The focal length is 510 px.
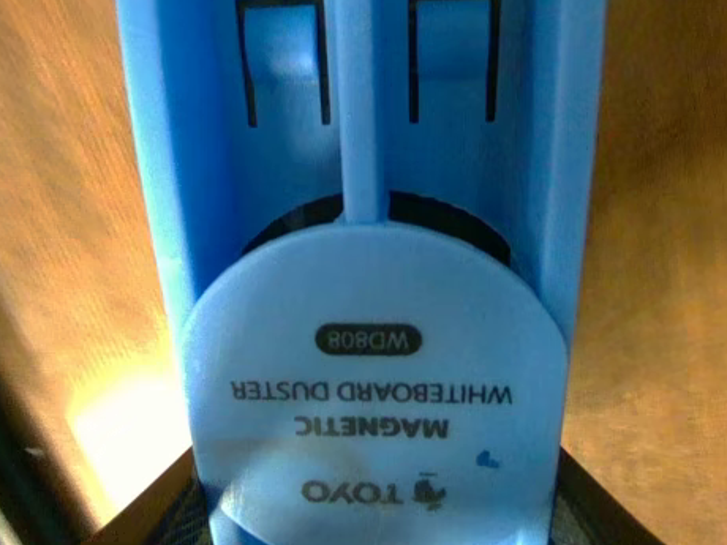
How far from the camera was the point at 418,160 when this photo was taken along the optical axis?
7.6 cm

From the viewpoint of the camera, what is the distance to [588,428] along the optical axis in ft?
0.452

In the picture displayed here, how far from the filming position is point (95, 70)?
0.447 feet

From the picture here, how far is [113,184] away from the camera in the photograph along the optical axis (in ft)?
0.480

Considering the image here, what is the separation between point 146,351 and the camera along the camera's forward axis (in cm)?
16.4

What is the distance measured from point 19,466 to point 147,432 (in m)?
0.056

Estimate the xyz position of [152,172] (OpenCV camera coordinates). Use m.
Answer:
(-0.027, -0.013, 0.065)

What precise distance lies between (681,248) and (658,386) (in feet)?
0.122

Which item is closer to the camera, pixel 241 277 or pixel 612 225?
pixel 241 277

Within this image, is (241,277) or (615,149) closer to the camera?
(241,277)

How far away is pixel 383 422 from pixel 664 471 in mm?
111

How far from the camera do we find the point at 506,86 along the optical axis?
0.238 feet

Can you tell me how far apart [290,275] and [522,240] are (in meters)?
0.032

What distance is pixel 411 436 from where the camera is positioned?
67 millimetres

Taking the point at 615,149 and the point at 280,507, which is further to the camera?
the point at 615,149

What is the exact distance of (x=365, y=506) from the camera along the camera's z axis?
7.2cm

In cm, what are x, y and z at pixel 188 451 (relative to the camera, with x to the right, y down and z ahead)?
(-2.8, 2.8, 8.2)

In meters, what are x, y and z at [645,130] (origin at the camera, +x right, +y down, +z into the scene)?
(0.062, -0.031, 0.111)

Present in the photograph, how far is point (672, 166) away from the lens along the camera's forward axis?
112mm

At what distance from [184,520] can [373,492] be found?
2.6 cm

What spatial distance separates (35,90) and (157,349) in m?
0.081
